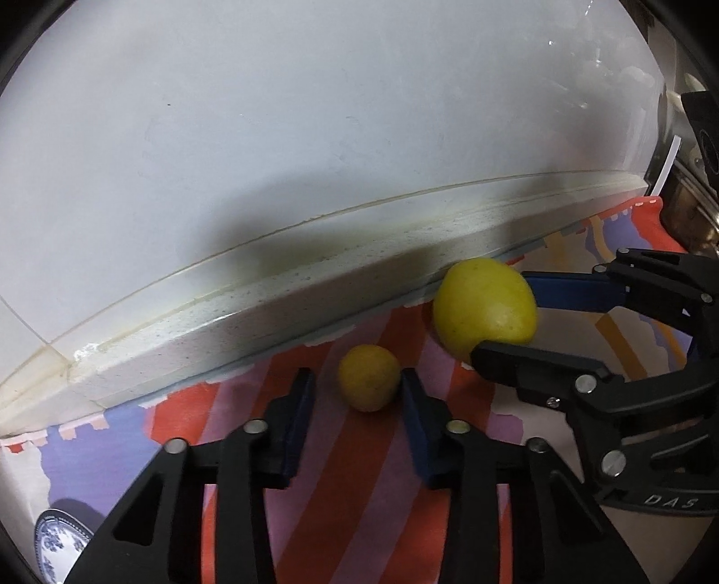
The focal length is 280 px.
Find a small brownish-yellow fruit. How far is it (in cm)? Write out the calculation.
Pixel: (368, 373)
Opposite edges: (367, 412), (370, 345)
Size in pixels = √((370 − 367)² + (412 − 345)²) = 67 px
True size ≈ 2.8 cm
Distance = focal length × true size / size in pixels = 280 × 2.8 / 67 = 11.7 cm
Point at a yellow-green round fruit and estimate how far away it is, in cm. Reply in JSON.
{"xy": [483, 301], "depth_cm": 10.3}
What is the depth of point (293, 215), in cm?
9.9
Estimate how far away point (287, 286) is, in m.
0.109
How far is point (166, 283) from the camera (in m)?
0.093
